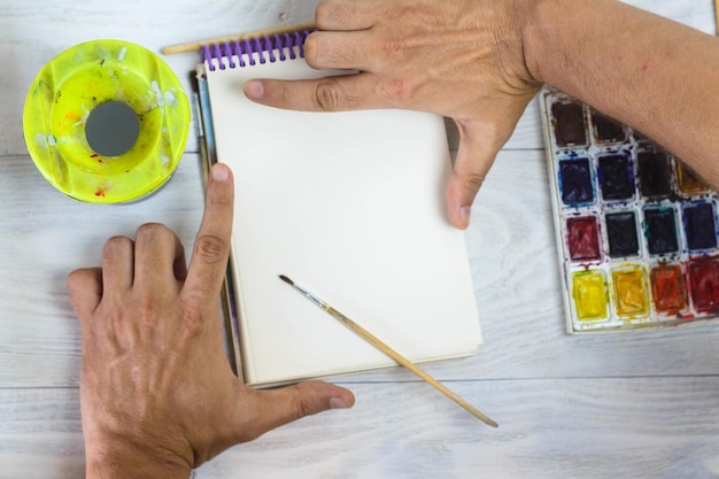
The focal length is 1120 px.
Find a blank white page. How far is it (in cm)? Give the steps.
Pixel: (340, 233)
Edges: (260, 66), (414, 360)
Size in pixels = √((414 − 260)² + (360 − 66)²) = 332 px
True size ≈ 20.0 cm
Depth = focal length × true size ÷ size in pixels = 1120 × 20.0 ÷ 332 = 67.5 cm
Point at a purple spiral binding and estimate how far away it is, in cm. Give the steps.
Pixel: (255, 51)
Edges: (202, 59), (303, 43)
Size in pixels = √((303 − 202)² + (59 − 43)²) = 102 px
True size ≈ 6.1 cm
Depth = focal length × true size ÷ size in pixels = 1120 × 6.1 ÷ 102 = 67.0 cm
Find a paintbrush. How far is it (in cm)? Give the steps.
Pixel: (389, 350)
Edges: (281, 275), (495, 426)
Size in pixels = √((495 − 281)² + (426 − 275)²) = 262 px
True size ≈ 15.6 cm
Depth = focal length × true size ÷ size in pixels = 1120 × 15.6 ÷ 262 = 66.7 cm
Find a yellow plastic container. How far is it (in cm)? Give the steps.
Pixel: (82, 98)
Edges: (24, 131), (188, 109)
Size in pixels = √((188 − 24)² + (131 − 109)²) = 165 px
True size ≈ 9.6 cm
Depth = focal length × true size ÷ size in pixels = 1120 × 9.6 ÷ 165 = 65.2 cm
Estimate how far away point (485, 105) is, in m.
0.66
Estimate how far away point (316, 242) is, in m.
0.67
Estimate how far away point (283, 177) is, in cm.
67.1
